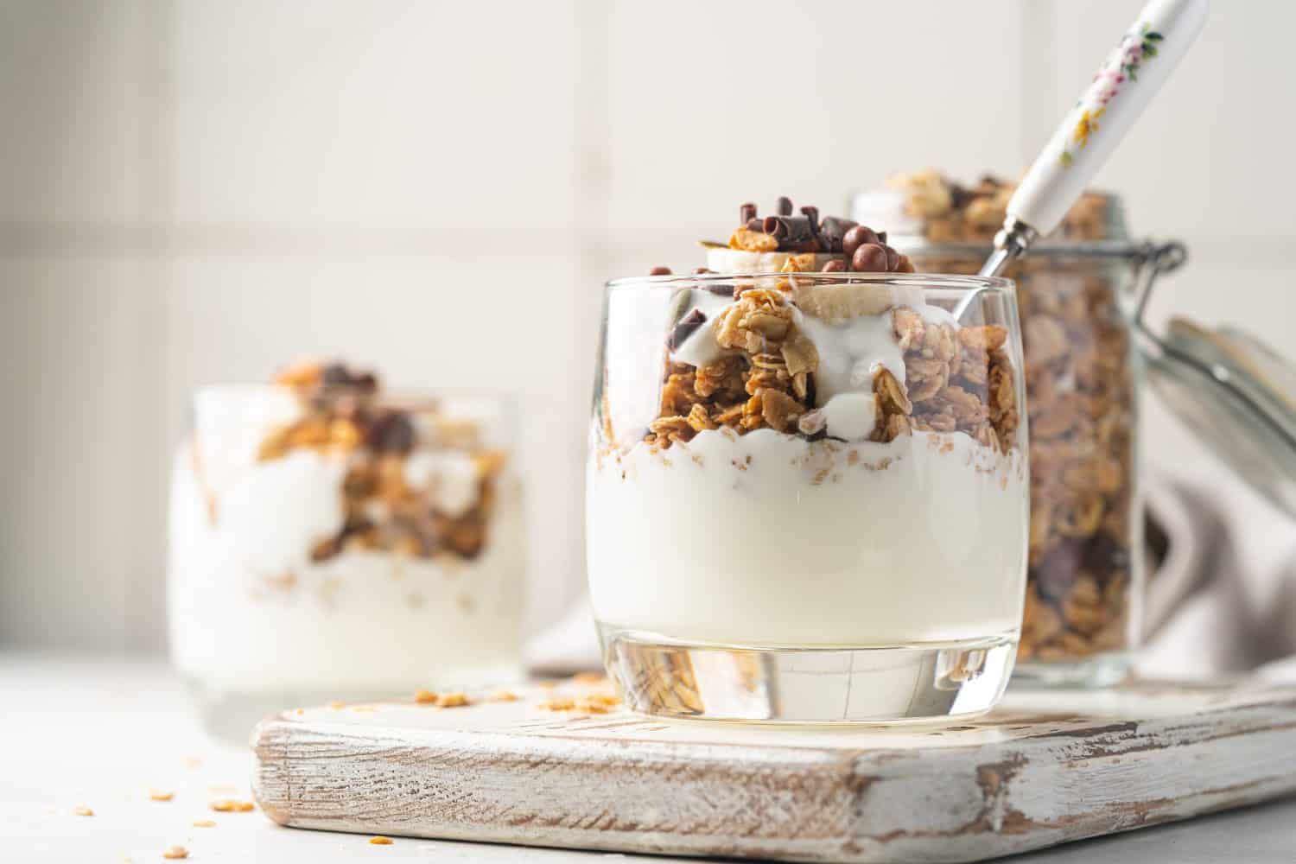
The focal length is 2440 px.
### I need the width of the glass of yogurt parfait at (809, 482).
~9 cm.

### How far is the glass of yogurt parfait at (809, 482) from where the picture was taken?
~48 cm.

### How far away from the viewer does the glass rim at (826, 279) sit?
~48 cm.

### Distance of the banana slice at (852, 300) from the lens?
~48 cm.

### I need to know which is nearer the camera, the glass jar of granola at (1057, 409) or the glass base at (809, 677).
The glass base.

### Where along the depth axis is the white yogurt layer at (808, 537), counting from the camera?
~49 cm.

